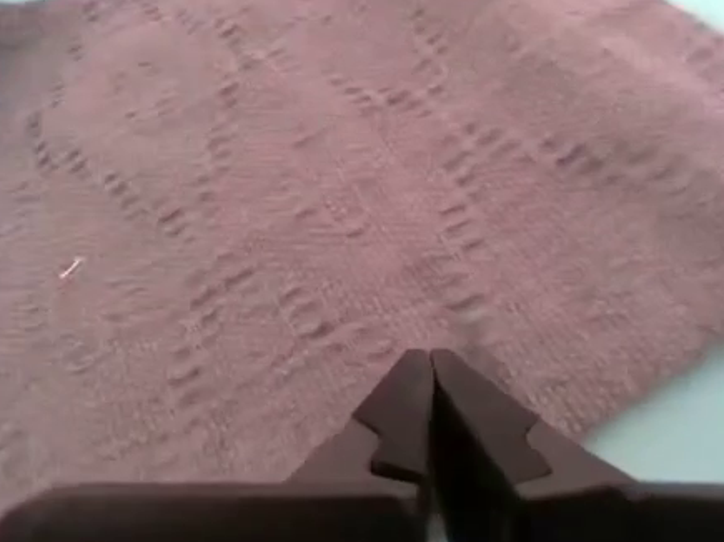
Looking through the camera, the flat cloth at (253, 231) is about 159 mm away.
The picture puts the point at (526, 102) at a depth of 170 mm.
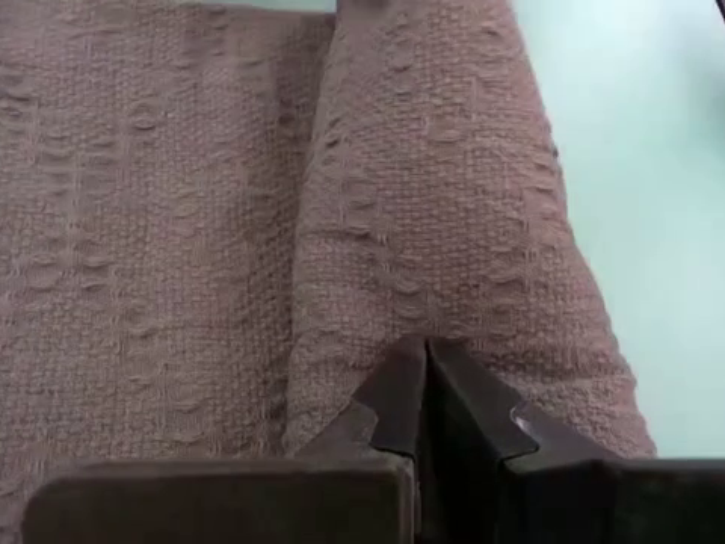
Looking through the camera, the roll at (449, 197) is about 105 mm away.
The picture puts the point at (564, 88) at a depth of 178 mm.
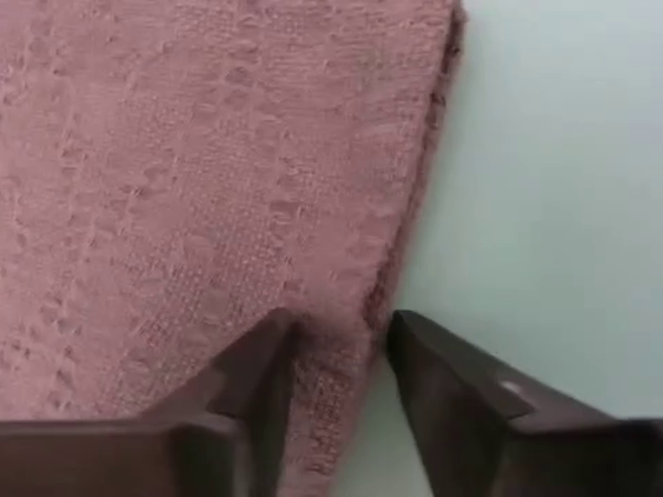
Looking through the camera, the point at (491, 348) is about 104 mm away.
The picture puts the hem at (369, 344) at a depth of 106 mm.
